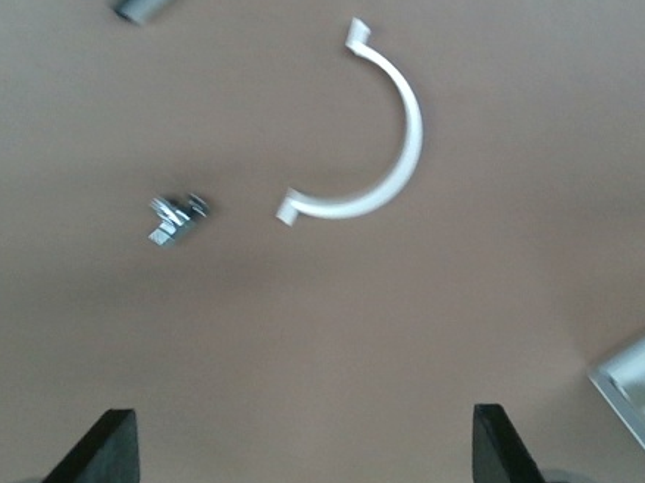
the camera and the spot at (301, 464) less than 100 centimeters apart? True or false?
true
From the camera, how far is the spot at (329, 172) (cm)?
Roughly 53.9 centimeters from the viewpoint.
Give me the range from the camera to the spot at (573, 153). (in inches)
Roughly 20.6 inches.
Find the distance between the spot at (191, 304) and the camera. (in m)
Approximately 0.590 meters.
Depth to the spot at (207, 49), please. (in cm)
About 50.6 centimeters from the camera.
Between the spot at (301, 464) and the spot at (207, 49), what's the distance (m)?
roughly 0.452 meters
